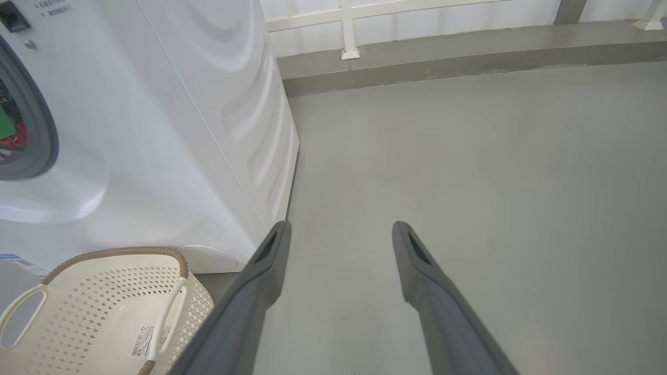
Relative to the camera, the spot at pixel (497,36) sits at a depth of 104.5 centimeters.
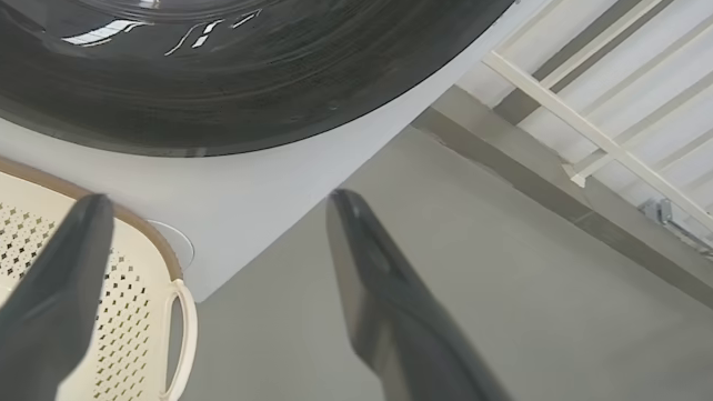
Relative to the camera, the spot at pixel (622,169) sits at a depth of 210.7 centimeters.
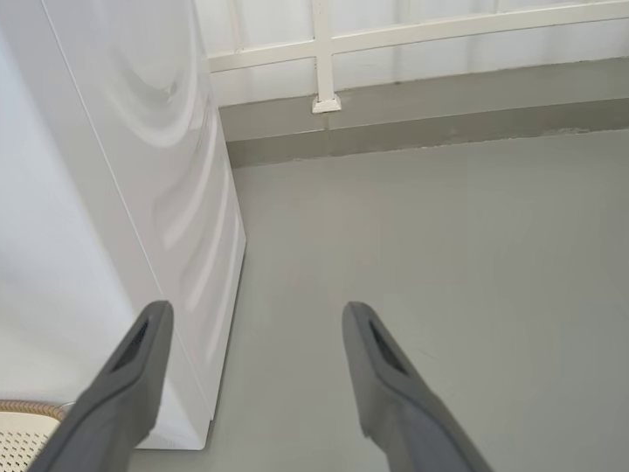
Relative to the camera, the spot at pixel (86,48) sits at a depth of 30.8 centimeters.
